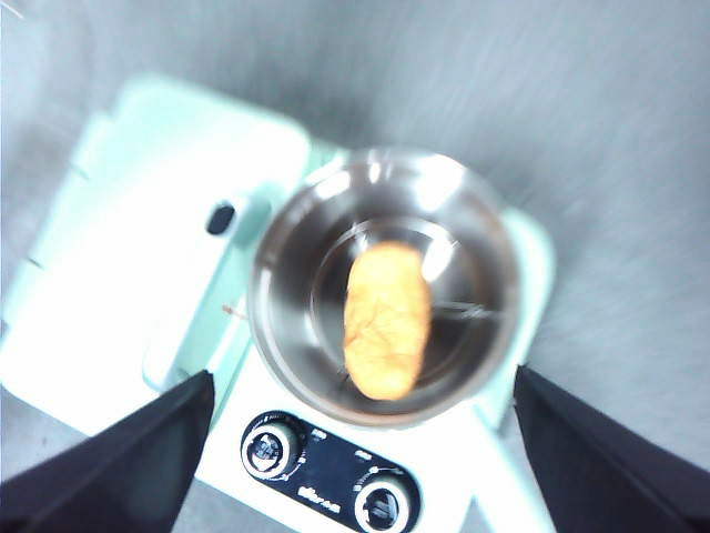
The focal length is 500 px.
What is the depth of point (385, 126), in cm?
44.4
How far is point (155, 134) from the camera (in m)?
0.372
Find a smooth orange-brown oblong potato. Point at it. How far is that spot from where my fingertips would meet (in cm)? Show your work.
Where the fingertips would meet: at (368, 385), depth ≈ 12.3 cm
Smooth orange-brown oblong potato: at (388, 320), depth ≈ 27.7 cm
Ahead = object depth - fingertip depth = 27.7 - 12.3 = 15.4 cm
Right of the fingertips ≈ 1.3 cm
Down from the fingertips ≈ 0.1 cm
Distance = √(ahead² + right² + down²) = √(15.4² + 1.3² + 0.1²) = 15.5 cm
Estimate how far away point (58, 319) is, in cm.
36.1
